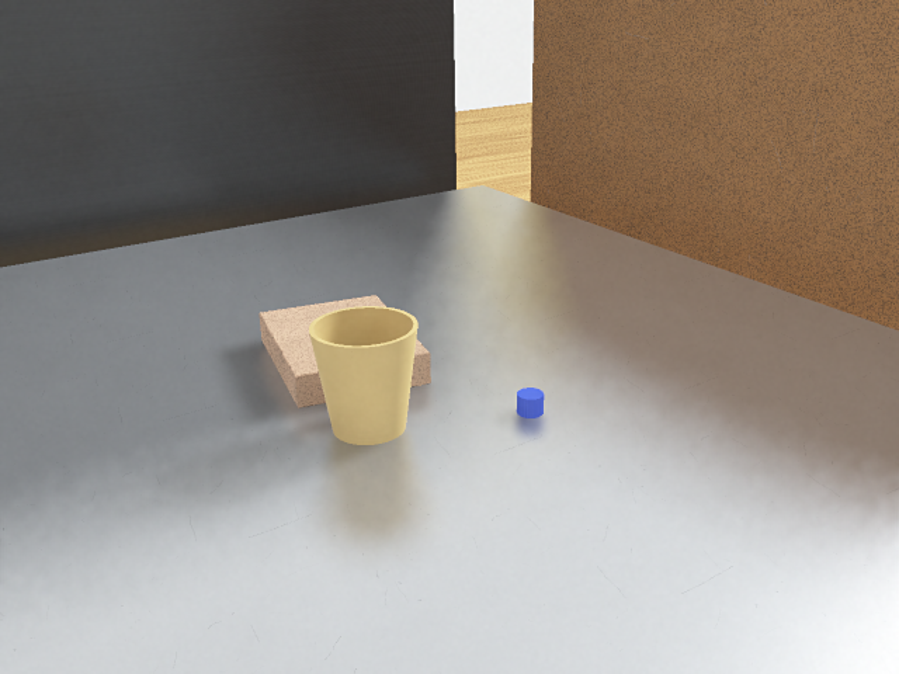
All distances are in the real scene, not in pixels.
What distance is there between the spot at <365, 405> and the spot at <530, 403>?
119 millimetres

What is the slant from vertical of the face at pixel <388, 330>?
9 deg

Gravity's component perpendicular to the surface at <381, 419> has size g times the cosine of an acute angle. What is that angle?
82 deg

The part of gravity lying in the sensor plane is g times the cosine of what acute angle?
23 deg

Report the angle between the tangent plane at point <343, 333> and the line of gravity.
9 deg

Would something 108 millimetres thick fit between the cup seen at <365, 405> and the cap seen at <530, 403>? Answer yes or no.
no

